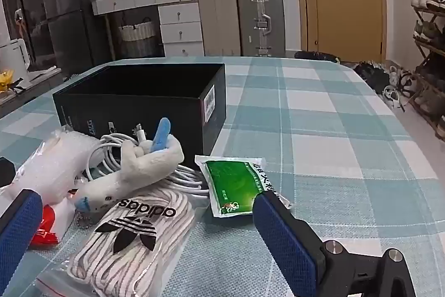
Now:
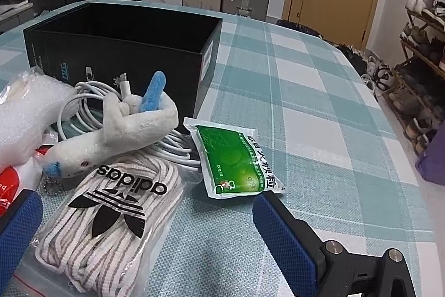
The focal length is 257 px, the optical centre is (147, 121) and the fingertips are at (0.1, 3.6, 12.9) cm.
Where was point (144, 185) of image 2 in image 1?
[157, 211]
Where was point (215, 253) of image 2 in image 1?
[225, 266]
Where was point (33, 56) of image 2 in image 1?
[63, 116]
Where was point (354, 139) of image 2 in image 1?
[365, 149]
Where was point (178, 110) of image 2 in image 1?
[182, 147]
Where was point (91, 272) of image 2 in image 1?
[111, 280]
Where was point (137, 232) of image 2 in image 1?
[150, 246]
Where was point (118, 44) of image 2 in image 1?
[133, 99]
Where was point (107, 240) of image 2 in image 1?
[125, 255]
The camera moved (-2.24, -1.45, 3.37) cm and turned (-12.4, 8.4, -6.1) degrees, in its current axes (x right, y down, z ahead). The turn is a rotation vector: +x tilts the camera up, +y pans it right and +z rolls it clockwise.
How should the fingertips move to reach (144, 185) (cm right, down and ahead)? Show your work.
Match in image 1: (157, 211)
Lens distortion: too large to triangulate
Depth ≈ 14.7 cm
Right of the camera = (x − centre x) × depth / focal length = (144 − 147) × 14.7 / 257 = -0.2 cm
Down from the camera = (y − centre y) × depth / focal length = (185 − 121) × 14.7 / 257 = 3.7 cm
From the fingertips = (right, down, depth) − fingertips = (-0.2, 3.7, 14.7) − (0.1, 3.6, 12.9) = (-0.3, 0.1, 1.8) cm
Would closing now pinch that exact spot? no
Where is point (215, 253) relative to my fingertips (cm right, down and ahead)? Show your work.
Match in image 1: (225, 266)
Lens distortion: too large to triangulate
Depth ≈ 14.4 cm
Right of the camera ≈ 4.3 cm
Down from the camera ≈ 8.4 cm
From the fingertips = (right, down, depth) − fingertips = (4.3, 8.4, 14.4) − (0.1, 3.6, 12.9) = (4.2, 4.8, 1.5) cm
Would closing now pinch that exact spot? no
